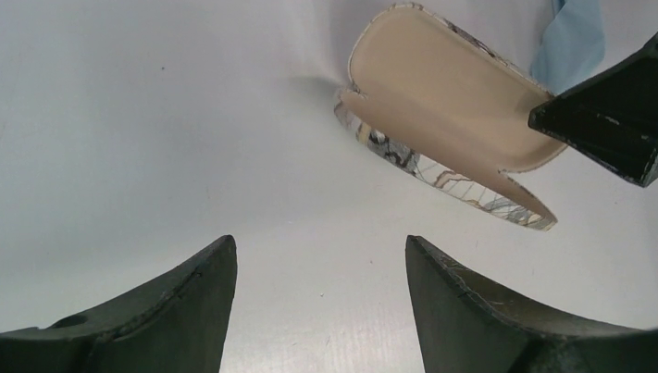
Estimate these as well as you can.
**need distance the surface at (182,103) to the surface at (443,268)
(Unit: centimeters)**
It's about 16.7 cm.

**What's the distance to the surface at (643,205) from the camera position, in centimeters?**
It's roughly 34.9 cm from the lens.

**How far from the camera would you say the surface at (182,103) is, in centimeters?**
About 21.4 cm from the camera.

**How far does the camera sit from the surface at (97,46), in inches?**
The camera is 7.9 in from the surface at (97,46).

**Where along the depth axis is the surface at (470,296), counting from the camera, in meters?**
Close to 0.087 m.

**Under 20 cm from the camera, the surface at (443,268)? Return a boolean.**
True

